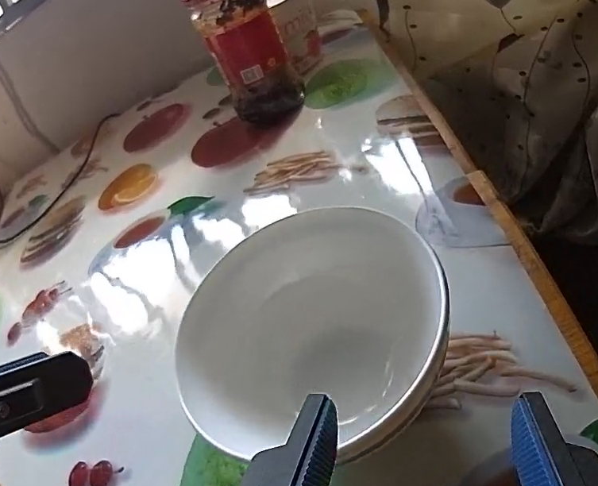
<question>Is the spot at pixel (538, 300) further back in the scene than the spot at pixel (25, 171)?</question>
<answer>Nope.</answer>
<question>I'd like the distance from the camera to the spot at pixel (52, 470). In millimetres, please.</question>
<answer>261 mm.</answer>
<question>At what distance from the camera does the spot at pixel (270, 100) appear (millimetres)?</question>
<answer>408 mm.</answer>
